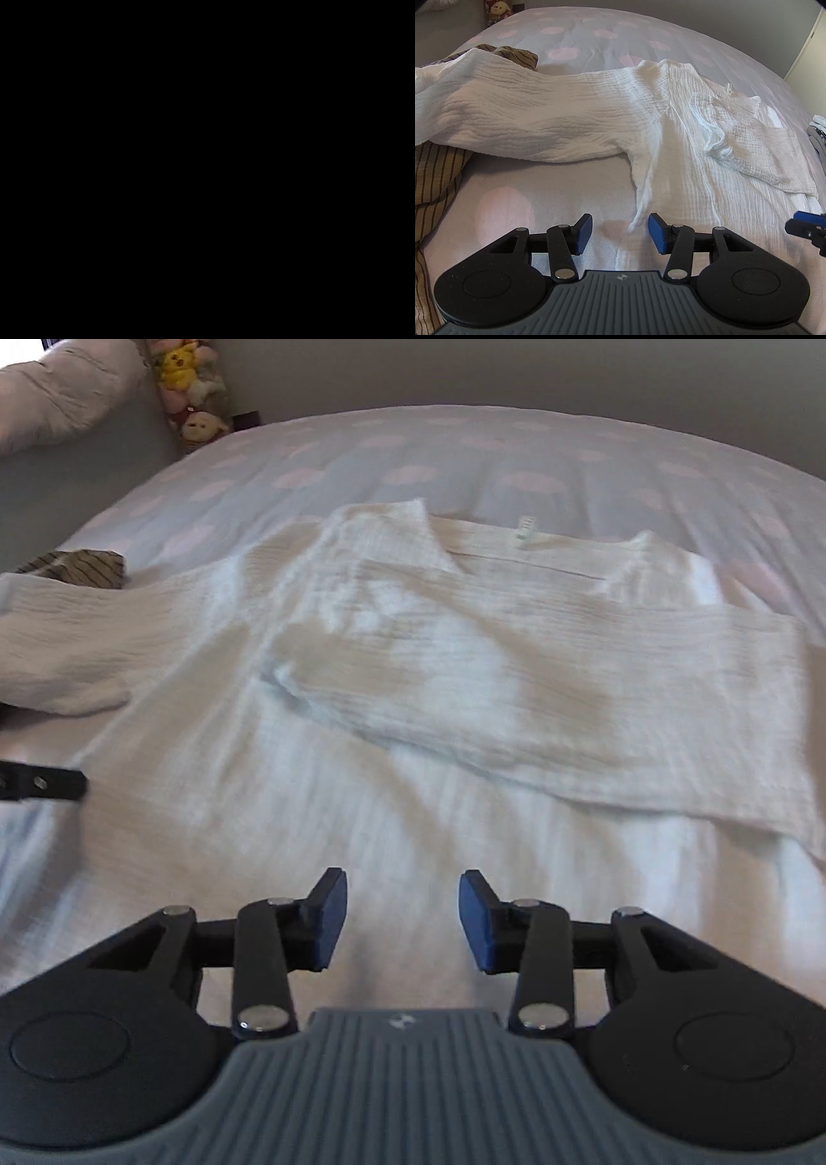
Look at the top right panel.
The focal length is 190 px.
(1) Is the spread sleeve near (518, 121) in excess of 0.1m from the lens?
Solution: yep
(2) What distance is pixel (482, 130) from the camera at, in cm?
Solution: about 14.0cm
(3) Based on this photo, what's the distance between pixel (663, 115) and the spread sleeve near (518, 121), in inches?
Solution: about 7.5in
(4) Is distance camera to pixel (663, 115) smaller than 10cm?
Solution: nope
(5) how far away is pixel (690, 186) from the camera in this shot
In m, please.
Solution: about 0.201m
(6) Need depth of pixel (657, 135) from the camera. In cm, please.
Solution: about 23.1cm
